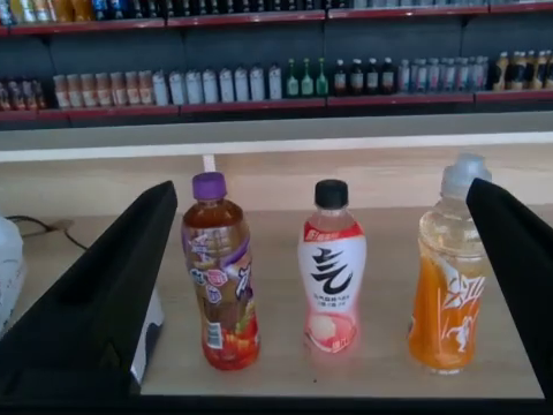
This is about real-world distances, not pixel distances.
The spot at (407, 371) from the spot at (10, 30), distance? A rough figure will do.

About 95 inches, straight-line.

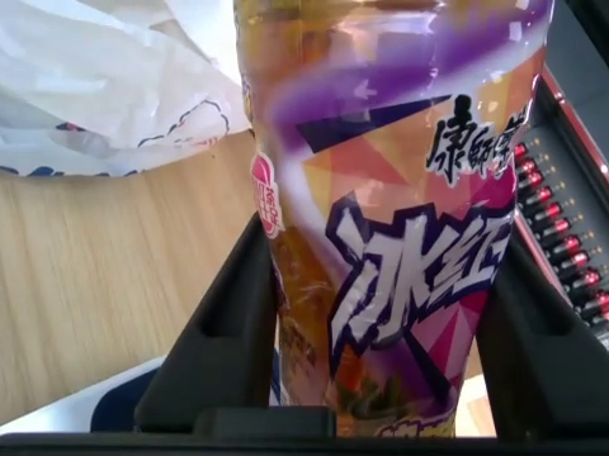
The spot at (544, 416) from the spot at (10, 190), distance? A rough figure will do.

About 9 inches, straight-line.

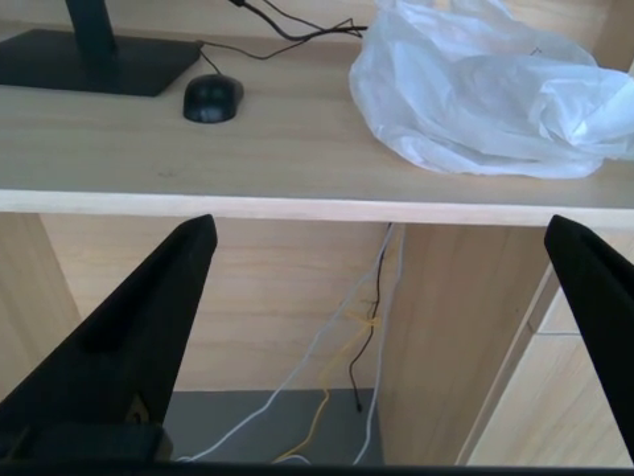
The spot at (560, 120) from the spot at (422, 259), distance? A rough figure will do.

About 20 inches, straight-line.

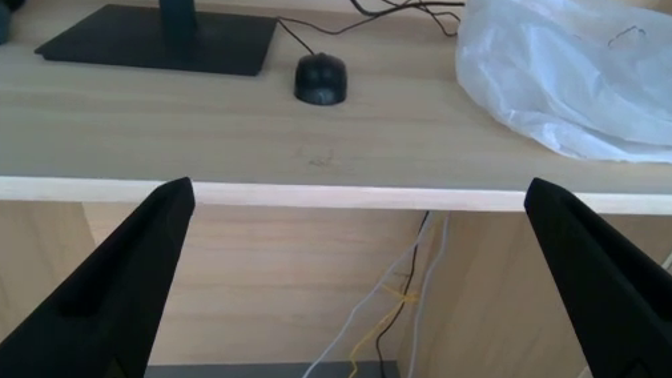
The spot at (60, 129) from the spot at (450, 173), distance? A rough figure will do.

About 12 inches, straight-line.

